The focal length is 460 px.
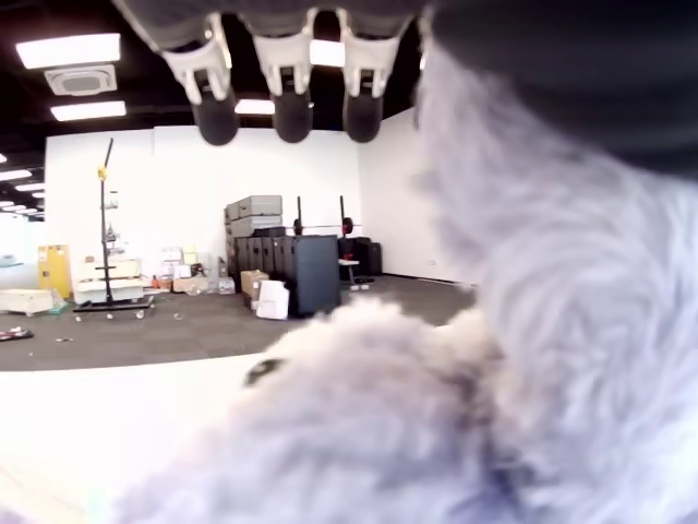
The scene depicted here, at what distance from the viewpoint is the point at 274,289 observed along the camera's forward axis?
4.04 meters

